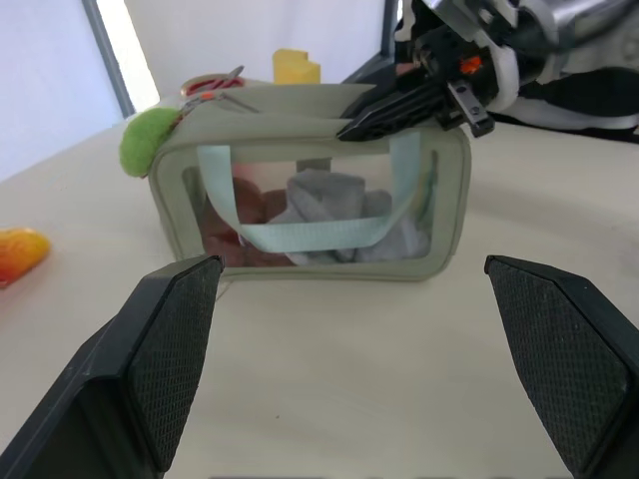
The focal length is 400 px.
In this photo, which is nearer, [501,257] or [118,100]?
[501,257]

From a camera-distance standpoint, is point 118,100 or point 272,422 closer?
point 272,422

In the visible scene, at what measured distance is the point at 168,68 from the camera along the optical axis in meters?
0.859

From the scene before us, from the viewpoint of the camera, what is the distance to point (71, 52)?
78.8 centimetres

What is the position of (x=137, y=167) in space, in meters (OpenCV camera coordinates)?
(-0.138, -0.056, 0.299)

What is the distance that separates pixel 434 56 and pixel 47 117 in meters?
0.818

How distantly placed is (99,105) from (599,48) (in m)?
0.922

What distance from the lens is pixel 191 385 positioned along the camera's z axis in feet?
0.257

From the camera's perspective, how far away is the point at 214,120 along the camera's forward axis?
0.292 meters

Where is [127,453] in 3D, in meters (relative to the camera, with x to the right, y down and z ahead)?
(-0.030, 0.033, 0.061)

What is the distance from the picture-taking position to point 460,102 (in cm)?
24.3

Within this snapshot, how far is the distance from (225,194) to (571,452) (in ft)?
0.907

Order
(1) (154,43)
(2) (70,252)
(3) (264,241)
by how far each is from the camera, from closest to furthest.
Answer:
(3) (264,241)
(2) (70,252)
(1) (154,43)

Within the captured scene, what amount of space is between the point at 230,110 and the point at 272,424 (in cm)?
23.2

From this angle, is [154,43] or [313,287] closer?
[313,287]

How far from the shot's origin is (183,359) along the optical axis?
7.5 cm

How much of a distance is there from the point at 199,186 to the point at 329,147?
111 mm

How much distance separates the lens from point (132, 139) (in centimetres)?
28.8

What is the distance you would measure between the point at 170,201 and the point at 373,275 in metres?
0.190

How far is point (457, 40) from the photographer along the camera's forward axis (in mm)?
260

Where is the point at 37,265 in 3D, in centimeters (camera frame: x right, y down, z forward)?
(-29.4, 2.6, 40.7)

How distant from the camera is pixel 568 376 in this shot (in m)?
0.070

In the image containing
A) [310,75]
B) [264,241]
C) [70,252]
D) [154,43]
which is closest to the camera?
[264,241]
